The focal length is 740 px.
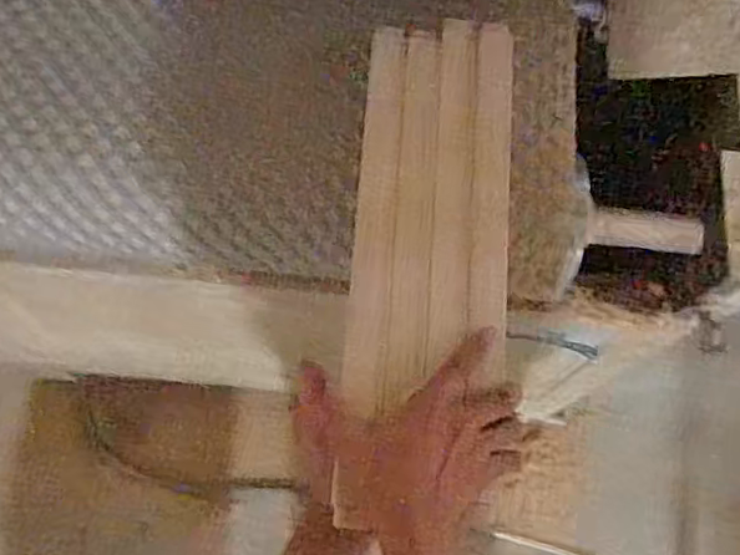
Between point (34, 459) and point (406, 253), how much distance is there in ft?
4.22

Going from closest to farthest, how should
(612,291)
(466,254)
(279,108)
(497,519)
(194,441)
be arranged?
(466,254) < (279,108) < (612,291) < (497,519) < (194,441)

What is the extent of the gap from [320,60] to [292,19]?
0.05 metres

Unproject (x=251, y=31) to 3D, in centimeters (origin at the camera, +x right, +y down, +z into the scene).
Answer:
(-10.7, -22.0, 66.1)

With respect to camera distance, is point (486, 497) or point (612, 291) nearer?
point (612, 291)

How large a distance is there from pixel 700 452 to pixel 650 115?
101.6 centimetres

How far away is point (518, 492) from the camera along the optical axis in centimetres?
143.0

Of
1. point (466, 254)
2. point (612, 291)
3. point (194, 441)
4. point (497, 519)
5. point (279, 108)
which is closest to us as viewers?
point (466, 254)

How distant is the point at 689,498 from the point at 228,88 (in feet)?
4.18

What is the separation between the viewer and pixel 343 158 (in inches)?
24.98

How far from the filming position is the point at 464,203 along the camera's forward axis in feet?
1.95

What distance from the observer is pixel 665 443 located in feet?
4.88

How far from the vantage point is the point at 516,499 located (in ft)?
4.69

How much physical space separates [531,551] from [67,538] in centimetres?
92.1

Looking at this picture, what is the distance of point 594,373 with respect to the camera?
58.23 inches

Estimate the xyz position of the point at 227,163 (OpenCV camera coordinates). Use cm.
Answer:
(-12.2, -9.7, 63.1)

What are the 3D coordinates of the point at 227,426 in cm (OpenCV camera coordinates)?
(-30.3, 31.6, 156.6)

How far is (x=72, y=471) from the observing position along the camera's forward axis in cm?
155.8

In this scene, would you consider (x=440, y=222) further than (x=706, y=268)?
No

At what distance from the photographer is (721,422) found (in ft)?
4.93

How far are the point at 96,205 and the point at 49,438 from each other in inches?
43.26

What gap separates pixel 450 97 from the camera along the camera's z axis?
632mm

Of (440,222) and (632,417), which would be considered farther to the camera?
(632,417)
